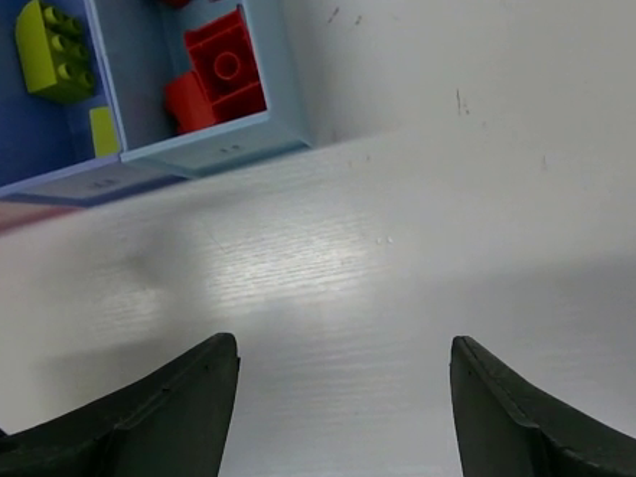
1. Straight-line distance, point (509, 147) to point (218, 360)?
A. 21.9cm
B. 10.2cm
A
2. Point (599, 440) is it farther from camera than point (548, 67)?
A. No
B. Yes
A
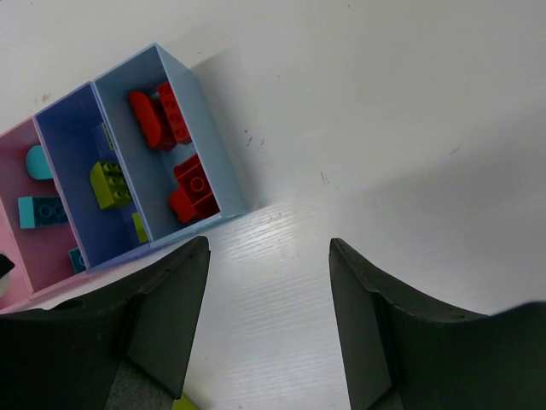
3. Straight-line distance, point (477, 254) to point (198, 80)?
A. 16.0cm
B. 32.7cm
B
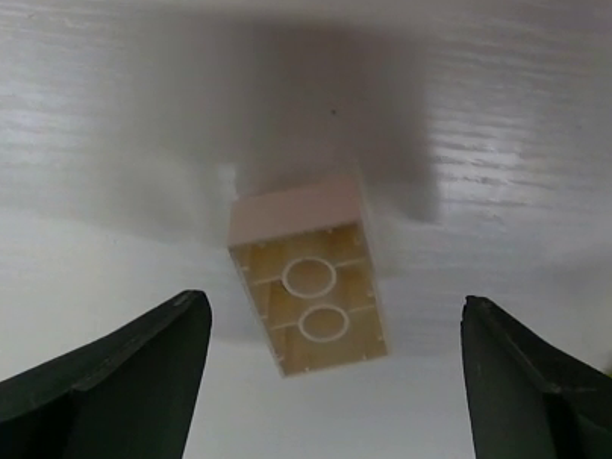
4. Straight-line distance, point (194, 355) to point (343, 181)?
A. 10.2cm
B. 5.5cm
B
